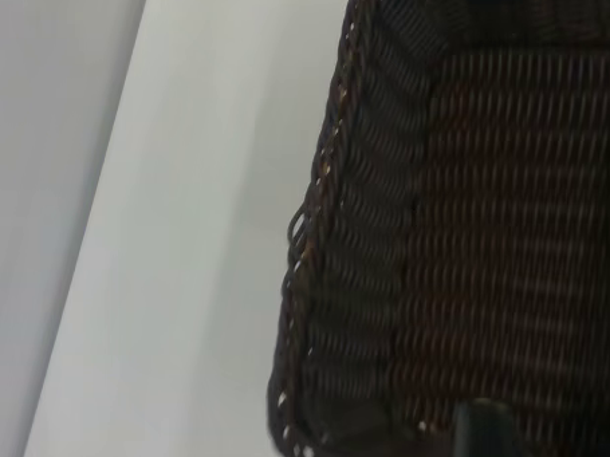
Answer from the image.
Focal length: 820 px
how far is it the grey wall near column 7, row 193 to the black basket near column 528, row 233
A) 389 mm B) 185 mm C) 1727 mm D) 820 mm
A
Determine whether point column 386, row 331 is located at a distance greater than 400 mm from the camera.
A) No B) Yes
B
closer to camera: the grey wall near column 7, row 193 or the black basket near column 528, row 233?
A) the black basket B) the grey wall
A
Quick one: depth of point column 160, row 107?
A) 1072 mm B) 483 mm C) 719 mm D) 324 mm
C
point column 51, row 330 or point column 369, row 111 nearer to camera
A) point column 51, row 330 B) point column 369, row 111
B
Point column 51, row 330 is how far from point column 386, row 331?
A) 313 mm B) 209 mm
A
